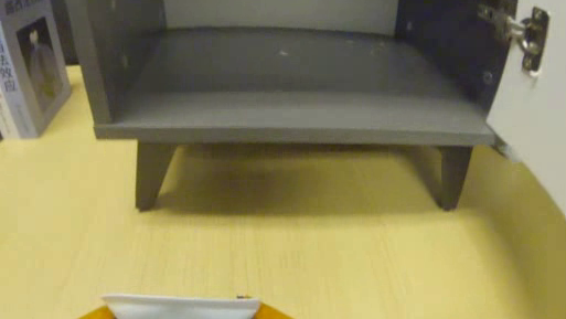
The small grey cabinet at (286, 33) is at a depth of 19.0 inches.
Pixel (35, 230) sits 12.1 inches from the camera.
Measured point to point, the small grey cabinet at (286, 33) and pixel (35, 230) are 16.9 inches apart.
